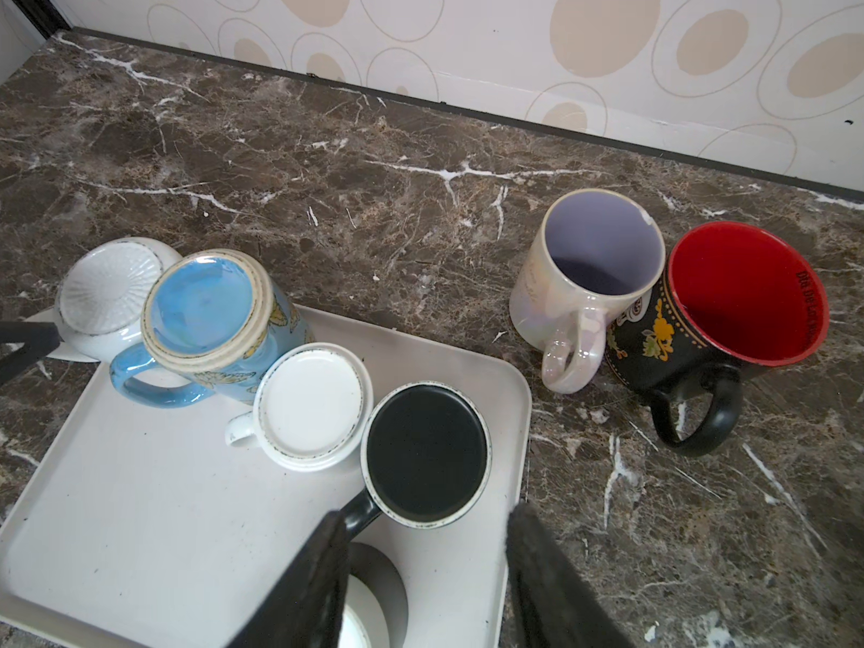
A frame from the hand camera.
Operator: Measured from the gripper's fingertips, which is farther: the matte black mug located at 426,451 or the black flowered mug located at 723,303?
Robot: the black flowered mug
Operator: From the cream tray located at 163,505, which vertical direction in the image leads to the black flowered mug located at 723,303? Say up or down.
Robot: up
Operator: right or left: where does the matte black mug located at 426,451 have to go to get to the cream tray located at 163,505?
Robot: left
